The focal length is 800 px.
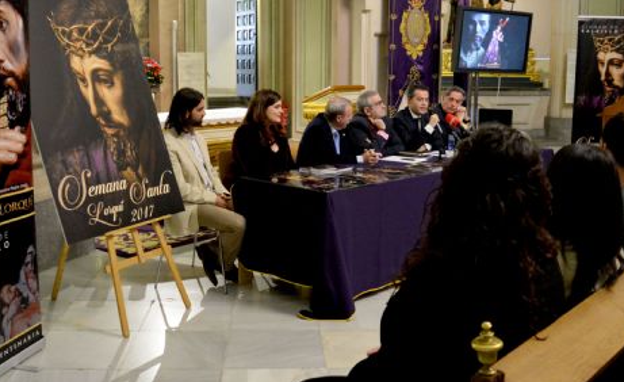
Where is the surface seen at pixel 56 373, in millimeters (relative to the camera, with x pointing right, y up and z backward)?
(-1136, -808, -3576)

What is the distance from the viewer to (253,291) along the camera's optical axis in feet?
15.9

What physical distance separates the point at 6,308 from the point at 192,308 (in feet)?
4.06

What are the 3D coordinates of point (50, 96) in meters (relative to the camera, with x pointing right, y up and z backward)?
(-1.19, 0.43, -3.64)

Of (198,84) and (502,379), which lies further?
(198,84)

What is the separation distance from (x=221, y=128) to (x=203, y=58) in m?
2.66

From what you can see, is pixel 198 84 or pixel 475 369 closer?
pixel 475 369

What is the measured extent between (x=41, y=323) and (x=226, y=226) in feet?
4.23

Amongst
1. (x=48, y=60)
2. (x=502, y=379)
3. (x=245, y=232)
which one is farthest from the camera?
(x=245, y=232)

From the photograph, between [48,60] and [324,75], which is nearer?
[48,60]

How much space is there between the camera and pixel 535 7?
15872mm

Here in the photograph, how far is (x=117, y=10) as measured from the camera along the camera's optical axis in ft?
13.1

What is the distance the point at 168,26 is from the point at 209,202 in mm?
6413

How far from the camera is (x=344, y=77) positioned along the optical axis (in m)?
8.61

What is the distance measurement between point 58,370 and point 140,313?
84 centimetres

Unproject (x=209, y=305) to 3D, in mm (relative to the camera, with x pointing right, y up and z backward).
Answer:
(-586, -651, -4583)

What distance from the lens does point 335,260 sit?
14.0ft

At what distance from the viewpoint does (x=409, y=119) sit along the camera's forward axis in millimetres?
6237

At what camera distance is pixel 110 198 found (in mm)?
3883

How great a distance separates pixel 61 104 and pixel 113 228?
2.11ft

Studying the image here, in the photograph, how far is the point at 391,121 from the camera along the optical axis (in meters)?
6.24

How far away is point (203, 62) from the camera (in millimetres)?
10239

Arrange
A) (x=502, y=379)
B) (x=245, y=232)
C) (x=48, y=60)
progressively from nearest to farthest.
(x=502, y=379)
(x=48, y=60)
(x=245, y=232)
